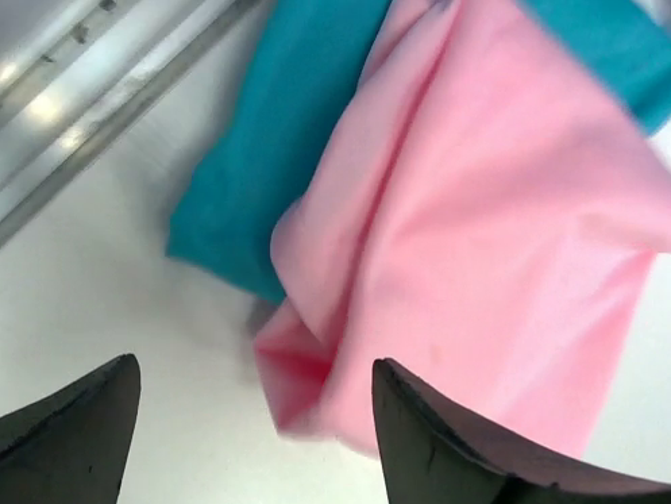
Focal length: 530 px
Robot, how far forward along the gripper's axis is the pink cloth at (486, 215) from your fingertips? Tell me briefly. About 9.6 cm along the axis.
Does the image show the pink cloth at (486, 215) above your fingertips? Yes.
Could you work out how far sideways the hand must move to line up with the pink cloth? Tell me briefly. For the pink cloth: 9.5 cm right.
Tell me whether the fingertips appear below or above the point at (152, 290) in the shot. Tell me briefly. The fingertips appear below the point at (152, 290) in the shot.
